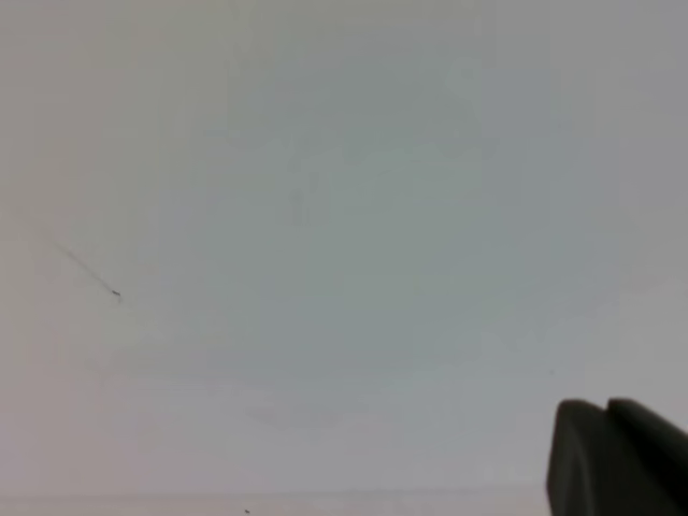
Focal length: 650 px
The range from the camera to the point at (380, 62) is 46.1 centimeters.
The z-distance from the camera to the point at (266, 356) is 53.6 centimeters.
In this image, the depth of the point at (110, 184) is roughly 48.7 centimeters.
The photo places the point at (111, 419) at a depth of 54.8 centimeters.
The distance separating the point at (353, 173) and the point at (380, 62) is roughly 8.0 centimeters.
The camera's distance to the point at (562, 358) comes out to 54.1 centimeters.
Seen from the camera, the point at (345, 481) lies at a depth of 55.8 centimeters.
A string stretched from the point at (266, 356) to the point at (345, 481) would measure 12.8 centimeters.
